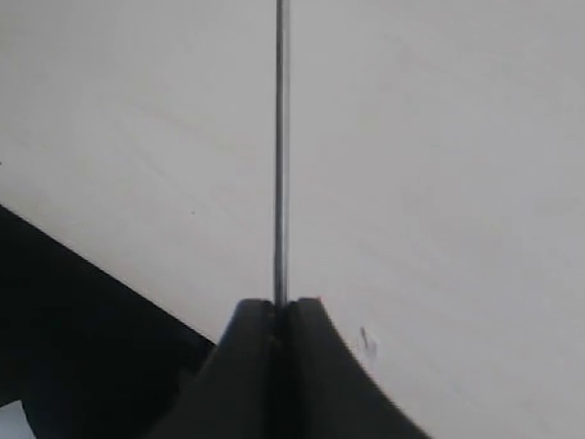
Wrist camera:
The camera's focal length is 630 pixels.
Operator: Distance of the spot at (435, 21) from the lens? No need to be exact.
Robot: 0.22m
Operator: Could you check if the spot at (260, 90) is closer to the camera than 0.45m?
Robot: yes
